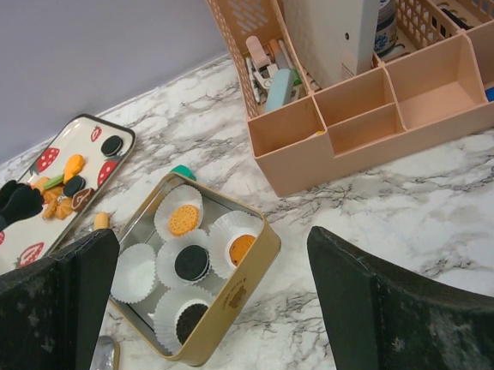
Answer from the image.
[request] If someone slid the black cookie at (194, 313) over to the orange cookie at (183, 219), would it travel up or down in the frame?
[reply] Up.
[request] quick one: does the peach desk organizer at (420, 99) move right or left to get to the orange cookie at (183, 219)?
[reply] Left.
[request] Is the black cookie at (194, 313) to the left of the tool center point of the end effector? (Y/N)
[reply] Y.
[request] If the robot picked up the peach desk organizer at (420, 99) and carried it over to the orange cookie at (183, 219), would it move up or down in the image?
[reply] Down.
